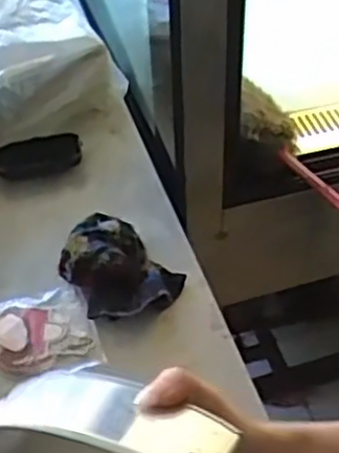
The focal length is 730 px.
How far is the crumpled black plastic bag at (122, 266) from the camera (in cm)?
80.4
